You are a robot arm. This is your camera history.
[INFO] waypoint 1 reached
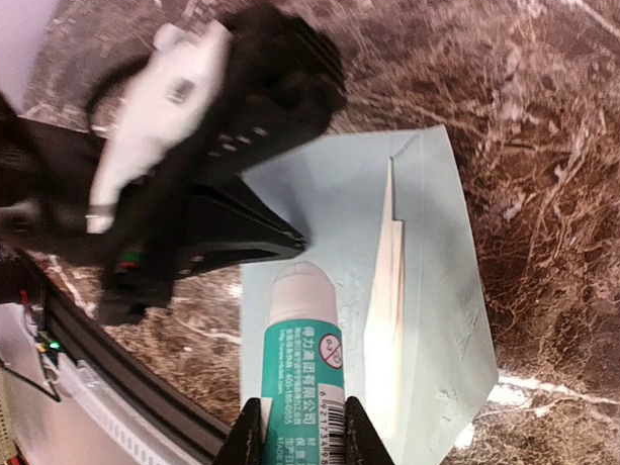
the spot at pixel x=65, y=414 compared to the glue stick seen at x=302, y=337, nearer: the glue stick seen at x=302, y=337
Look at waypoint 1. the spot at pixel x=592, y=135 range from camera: 13.1 centimeters
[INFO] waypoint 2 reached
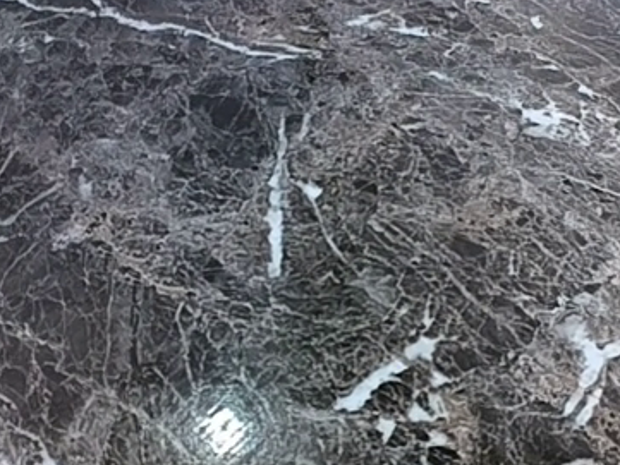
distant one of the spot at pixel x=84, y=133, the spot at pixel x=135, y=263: the spot at pixel x=84, y=133
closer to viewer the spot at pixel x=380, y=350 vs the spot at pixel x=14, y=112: the spot at pixel x=380, y=350
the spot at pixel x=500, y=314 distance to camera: 18.9 centimeters
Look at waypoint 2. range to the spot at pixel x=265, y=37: 30.3 centimeters
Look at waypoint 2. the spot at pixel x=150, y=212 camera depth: 23.2 centimeters
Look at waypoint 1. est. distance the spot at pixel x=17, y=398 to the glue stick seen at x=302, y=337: 72.5 centimeters
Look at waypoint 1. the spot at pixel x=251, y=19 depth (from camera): 7.2 centimeters
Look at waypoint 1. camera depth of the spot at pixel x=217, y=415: 22.5 centimeters
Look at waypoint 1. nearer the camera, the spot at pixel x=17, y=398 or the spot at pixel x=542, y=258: the spot at pixel x=542, y=258
